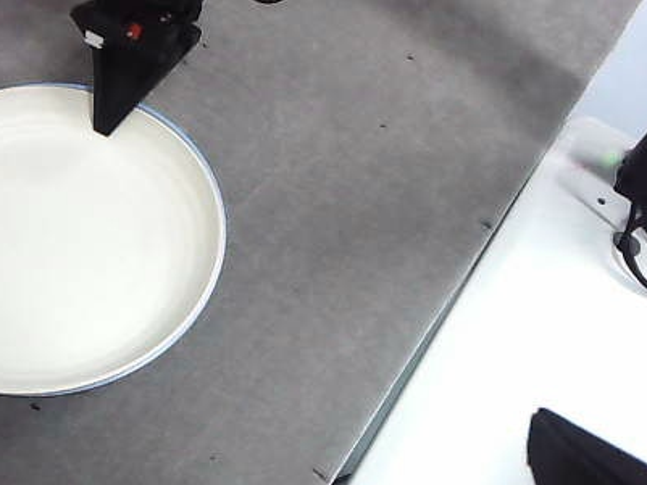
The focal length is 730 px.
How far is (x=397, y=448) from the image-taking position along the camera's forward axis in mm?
420

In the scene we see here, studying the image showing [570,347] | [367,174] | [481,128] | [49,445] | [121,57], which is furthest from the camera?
[481,128]

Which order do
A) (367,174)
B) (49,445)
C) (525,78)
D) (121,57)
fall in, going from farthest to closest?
(525,78), (367,174), (121,57), (49,445)

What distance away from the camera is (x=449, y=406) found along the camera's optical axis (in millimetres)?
442

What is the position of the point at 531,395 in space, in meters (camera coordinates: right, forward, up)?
(0.126, 0.458, -0.094)

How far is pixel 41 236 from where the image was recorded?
0.430 meters

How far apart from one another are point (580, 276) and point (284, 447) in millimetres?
242

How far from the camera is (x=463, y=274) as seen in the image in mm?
499

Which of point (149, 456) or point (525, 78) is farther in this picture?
point (525, 78)

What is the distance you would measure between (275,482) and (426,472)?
87 mm

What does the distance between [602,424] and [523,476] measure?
2.60 inches

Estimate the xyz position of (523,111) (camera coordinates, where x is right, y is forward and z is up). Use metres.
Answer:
(0.157, 0.600, 0.103)

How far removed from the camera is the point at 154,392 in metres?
0.403

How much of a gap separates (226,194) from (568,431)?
0.392 m

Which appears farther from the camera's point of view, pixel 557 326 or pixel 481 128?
pixel 481 128

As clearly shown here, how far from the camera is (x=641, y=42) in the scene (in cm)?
69.6

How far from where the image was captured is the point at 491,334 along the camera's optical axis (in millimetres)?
476

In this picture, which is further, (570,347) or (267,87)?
(267,87)

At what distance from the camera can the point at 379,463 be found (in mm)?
413

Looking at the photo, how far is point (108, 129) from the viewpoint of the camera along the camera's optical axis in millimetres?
466

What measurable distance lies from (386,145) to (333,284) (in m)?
0.130

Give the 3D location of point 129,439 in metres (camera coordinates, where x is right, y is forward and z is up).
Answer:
(-0.104, 0.386, -0.106)

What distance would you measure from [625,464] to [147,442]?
32.6 centimetres
